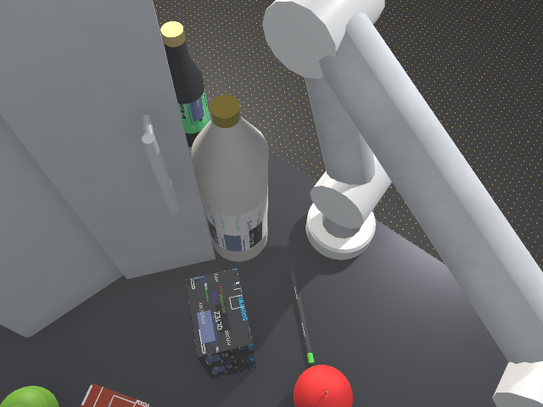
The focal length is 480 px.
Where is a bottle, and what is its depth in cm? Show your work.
Pixel: (232, 181)
Endpoints: (197, 178), (267, 178)
Apparent size = 267 − 197 = 70 px
Physical size ≈ 8.2 cm
Distance = focal length × physical size / apparent size = 480 × 8.2 / 70 = 56.2 cm
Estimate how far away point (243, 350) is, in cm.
53.3
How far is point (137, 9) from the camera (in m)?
0.321
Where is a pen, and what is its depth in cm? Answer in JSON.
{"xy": [302, 318], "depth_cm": 68.1}
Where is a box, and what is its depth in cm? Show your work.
Pixel: (220, 324)
Endpoints: (193, 330), (247, 318)
Apparent size = √((247 − 193)² + (330 − 318)²) = 55 px
Physical size ≈ 6.0 cm
Distance = focal length × physical size / apparent size = 480 × 6.0 / 55 = 52.4 cm
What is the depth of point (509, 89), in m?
1.780
